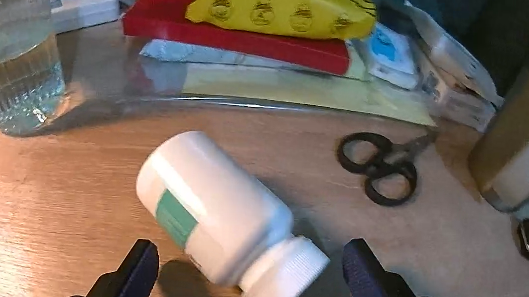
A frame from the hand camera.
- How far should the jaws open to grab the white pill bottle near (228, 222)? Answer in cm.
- Measured across, the white pill bottle near (228, 222) comes to 3.8 centimeters.
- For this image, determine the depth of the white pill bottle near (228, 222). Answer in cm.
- The z-distance from the camera to the white pill bottle near (228, 222) is 10.2 centimeters.
